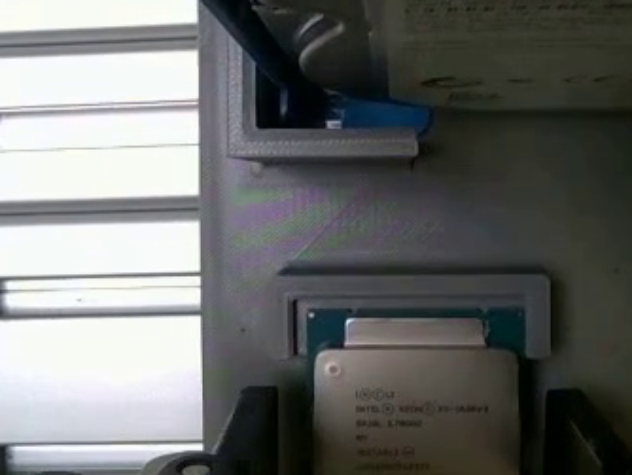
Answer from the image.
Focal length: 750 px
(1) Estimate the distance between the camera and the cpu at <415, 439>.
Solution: 152mm from the camera.
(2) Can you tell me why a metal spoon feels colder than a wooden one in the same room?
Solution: Metal conducts heat away from your hand faster than wood does, so it feels colder even at the same temperature.
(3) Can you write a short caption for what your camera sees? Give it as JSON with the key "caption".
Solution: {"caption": "A processor sitting in a grey holder on a grey panel, with dark gripper fingers on either side"}
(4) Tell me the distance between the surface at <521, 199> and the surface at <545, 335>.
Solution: Estimated: 30mm.
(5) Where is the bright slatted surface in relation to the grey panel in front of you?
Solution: The bright slatted surface is to the left of the grey panel.
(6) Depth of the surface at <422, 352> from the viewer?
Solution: Its depth is about 152mm.
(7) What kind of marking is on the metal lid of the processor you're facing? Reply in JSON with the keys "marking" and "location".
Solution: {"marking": "several lines of small dark printed text", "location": "metal lid of the processor"}
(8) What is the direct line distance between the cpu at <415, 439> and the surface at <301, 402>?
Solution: 28mm or so.
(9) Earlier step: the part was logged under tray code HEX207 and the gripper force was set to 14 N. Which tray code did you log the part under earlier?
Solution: The part was logged under tray code HEX207.
